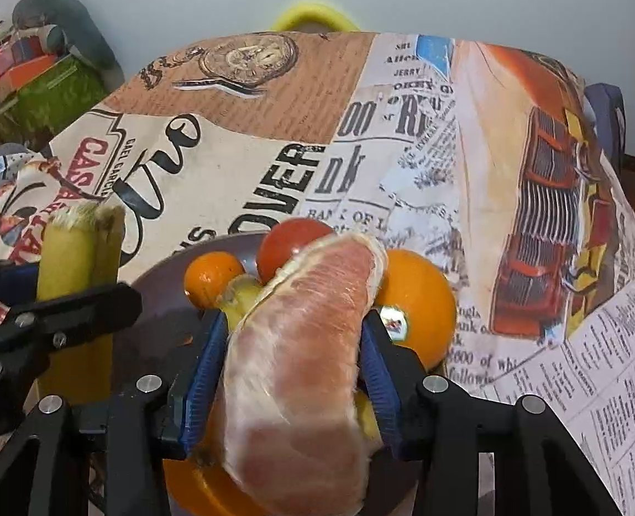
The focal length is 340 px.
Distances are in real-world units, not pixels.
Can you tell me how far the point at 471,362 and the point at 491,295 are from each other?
0.047 meters

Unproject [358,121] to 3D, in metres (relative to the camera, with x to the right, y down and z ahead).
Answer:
(0.042, -0.131, 0.312)

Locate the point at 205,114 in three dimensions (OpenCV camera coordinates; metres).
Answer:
(-0.118, -0.153, 0.328)

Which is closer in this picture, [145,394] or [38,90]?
[145,394]

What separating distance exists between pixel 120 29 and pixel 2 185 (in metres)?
1.247

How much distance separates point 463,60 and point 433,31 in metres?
0.822

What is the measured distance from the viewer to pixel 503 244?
208 millimetres

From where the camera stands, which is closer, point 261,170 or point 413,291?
point 413,291

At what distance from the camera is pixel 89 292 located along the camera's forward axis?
100 millimetres

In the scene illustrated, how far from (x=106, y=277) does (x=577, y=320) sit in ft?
0.839

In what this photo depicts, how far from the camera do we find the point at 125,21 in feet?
3.215

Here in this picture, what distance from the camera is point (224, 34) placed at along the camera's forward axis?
1036 millimetres

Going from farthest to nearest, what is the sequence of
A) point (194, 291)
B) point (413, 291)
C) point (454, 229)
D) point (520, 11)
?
point (520, 11) > point (454, 229) > point (194, 291) > point (413, 291)

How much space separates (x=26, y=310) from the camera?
0.263 feet

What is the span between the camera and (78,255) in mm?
103

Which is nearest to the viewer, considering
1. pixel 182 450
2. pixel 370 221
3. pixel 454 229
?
pixel 182 450

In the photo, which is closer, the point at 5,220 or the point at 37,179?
the point at 5,220

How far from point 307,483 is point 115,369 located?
0.465 ft

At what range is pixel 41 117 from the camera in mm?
927

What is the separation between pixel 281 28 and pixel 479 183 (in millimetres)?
1057

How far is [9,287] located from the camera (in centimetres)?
10.2

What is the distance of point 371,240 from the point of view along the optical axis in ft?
0.436

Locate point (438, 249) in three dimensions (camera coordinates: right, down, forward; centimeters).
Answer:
(7.9, -0.5, 21.5)
